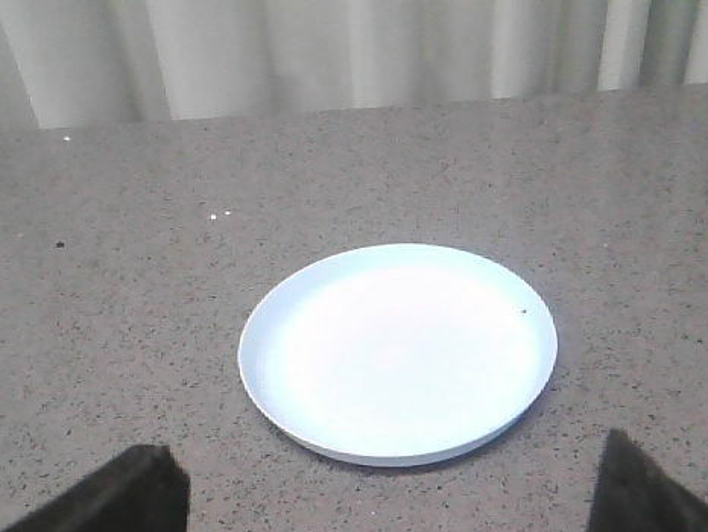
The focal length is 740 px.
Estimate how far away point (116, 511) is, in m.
0.09
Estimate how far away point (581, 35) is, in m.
0.70
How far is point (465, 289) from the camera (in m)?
0.49
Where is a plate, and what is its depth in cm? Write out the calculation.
Position in the image: (397, 353)
Opposite edges: (237, 354), (555, 354)
Size in pixels = 555 - 237 = 318 px
Actual size ≈ 18.2 cm
Distance = focal length * actual size / size in pixels = 740 * 18.2 / 318 = 42.4 cm
